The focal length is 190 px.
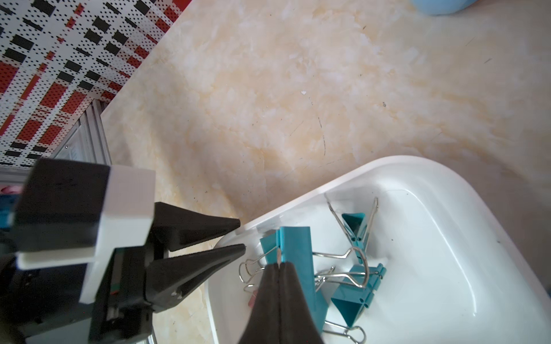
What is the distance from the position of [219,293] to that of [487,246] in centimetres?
23.2

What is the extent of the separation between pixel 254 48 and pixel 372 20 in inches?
6.67

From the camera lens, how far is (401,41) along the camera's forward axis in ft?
0.73

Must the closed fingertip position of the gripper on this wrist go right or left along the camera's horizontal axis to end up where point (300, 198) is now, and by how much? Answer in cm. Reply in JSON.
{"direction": "right", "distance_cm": 2.0}

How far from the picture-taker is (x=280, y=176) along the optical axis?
25.7cm

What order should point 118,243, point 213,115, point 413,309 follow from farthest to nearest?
1. point 213,115
2. point 413,309
3. point 118,243

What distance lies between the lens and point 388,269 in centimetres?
19.2

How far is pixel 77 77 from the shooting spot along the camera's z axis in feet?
1.45

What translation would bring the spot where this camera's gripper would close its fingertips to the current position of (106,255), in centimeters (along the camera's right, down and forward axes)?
(-9.1, -0.8, 0.6)

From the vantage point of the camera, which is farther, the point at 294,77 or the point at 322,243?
the point at 294,77

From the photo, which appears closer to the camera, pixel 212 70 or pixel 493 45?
pixel 493 45

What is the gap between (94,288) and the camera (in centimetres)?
11.9

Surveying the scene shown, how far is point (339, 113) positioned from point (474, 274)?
18.8 cm

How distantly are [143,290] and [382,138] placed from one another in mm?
250

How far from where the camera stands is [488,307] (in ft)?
0.50

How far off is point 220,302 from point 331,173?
0.593 feet

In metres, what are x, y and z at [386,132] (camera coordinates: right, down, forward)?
(0.122, -0.039, 0.215)

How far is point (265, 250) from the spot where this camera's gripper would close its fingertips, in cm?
13.5

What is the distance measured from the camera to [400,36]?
0.737 feet

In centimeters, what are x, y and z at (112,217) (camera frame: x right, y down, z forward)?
(-7.3, 2.0, 8.5)

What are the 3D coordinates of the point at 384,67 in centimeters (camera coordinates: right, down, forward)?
(12.6, -11.2, 22.7)

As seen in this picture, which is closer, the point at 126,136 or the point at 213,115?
the point at 213,115

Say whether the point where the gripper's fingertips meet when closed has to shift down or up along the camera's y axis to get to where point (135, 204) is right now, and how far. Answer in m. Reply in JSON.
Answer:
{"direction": "up", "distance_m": 0.035}

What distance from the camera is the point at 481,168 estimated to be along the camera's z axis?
0.587 feet

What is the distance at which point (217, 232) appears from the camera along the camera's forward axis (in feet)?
0.63

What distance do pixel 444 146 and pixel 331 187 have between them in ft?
0.42

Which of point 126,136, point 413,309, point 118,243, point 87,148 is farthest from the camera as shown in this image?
point 87,148
